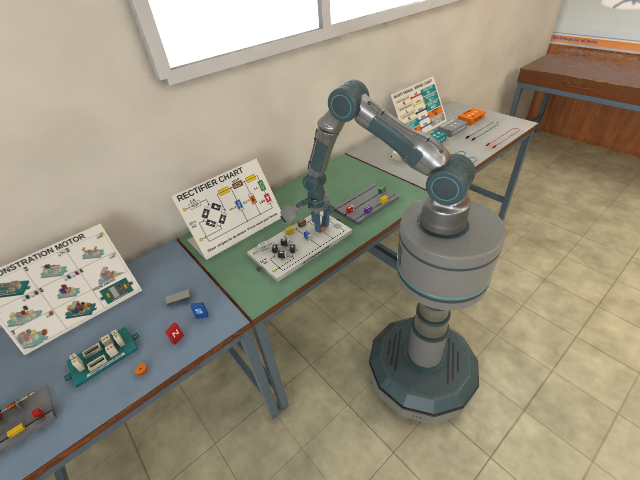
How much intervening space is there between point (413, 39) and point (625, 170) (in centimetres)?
246.3

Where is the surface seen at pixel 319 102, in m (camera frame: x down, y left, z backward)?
(-0.732, 0.003, -1.894)

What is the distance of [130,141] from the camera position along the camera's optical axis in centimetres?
137.1

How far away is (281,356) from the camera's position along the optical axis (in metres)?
2.042

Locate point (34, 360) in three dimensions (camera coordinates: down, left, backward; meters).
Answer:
(0.416, 0.985, -1.228)

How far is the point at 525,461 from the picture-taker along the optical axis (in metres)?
1.564

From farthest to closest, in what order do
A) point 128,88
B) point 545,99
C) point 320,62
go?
point 545,99 > point 320,62 > point 128,88

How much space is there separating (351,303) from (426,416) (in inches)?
32.49

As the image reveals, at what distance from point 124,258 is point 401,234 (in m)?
1.202

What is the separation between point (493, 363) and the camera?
1.914 m

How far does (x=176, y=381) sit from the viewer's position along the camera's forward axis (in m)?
1.191

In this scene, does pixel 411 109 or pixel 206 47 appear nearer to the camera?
pixel 206 47

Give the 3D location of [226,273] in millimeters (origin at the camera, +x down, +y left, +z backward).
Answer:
(139, 388, -1475)

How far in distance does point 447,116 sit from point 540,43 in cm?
171.5

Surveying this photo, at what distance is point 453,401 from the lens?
161.2cm

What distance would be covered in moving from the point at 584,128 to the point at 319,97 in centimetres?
312.2

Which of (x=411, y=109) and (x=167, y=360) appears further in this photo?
(x=411, y=109)

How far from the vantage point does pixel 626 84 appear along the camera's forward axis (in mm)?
2546

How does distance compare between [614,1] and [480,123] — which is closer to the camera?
[480,123]

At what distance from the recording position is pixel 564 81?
110.05 inches

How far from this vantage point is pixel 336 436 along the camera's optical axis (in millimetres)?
1699

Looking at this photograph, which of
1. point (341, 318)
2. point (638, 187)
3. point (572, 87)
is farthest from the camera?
point (638, 187)

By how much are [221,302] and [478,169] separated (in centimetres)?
158.2
